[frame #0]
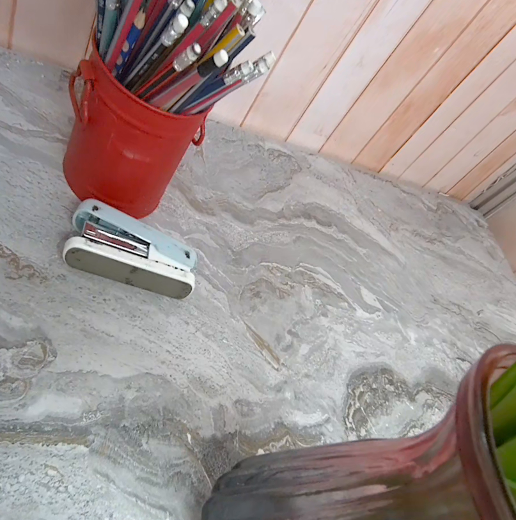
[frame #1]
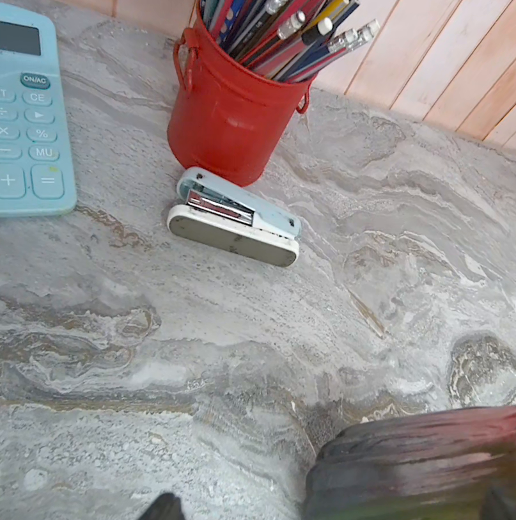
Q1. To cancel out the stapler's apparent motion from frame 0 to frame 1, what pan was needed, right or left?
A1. right

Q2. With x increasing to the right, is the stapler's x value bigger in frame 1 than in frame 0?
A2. yes

